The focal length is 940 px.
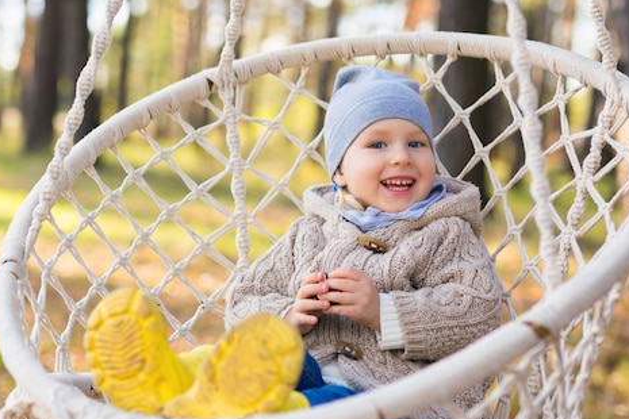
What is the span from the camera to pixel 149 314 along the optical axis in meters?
1.20

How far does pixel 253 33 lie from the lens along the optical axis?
2103 cm

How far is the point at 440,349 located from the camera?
1531 millimetres

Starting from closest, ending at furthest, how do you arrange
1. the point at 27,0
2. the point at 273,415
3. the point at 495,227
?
1. the point at 273,415
2. the point at 495,227
3. the point at 27,0

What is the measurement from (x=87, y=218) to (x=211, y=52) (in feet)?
56.7

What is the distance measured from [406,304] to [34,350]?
59 cm

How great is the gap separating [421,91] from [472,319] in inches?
24.0

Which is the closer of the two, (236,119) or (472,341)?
(472,341)

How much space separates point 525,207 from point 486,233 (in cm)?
250

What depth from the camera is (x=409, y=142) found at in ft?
5.68

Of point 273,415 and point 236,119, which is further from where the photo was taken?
point 236,119

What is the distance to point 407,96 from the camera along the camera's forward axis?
174 centimetres

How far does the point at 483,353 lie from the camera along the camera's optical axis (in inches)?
44.2

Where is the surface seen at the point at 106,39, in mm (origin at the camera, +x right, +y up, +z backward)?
(-354, 288, -1587)

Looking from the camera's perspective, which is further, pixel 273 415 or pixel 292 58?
pixel 292 58

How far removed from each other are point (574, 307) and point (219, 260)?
92 cm

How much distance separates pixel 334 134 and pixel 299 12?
1684 centimetres

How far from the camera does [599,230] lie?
310 inches

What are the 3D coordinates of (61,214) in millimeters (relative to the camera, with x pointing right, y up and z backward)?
(-1814, -33, -6658)

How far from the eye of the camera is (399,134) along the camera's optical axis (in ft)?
5.63

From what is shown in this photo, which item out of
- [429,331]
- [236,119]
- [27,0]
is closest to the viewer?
[429,331]

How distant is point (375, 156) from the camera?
5.62 ft

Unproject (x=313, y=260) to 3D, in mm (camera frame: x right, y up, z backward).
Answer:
(-3, -94, -1741)
